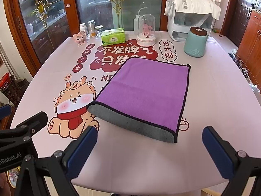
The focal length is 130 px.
### If you measured from the camera, would the teal jar at (195, 43) or the small pink figurine at (79, 38) be closer?
teal jar

### The teal jar at (195, 43) to the small pink figurine at (79, 38), how far (meters)? Round it. Digits only.
0.66

### Please work out how wide the towel at (147, 92) is. [meters] Round it. Digits only.
0.30

